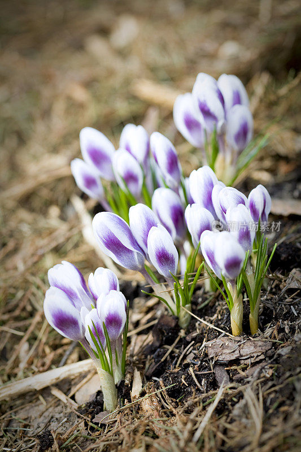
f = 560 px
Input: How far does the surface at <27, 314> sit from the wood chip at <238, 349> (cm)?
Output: Approximately 17.8 cm
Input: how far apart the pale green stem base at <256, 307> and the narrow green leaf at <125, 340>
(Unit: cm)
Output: Approximately 7.8 cm
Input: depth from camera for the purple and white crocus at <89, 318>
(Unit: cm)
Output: Approximately 30.9 cm
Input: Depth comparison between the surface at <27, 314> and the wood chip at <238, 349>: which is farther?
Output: The surface at <27, 314>
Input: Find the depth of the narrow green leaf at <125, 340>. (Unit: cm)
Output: Approximately 32.7 cm
